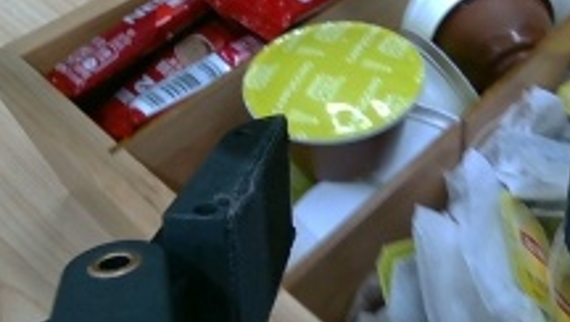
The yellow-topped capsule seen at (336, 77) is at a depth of 16 cm.
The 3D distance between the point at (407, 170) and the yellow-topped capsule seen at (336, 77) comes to 3 cm.
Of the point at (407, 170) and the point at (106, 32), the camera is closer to the point at (407, 170).
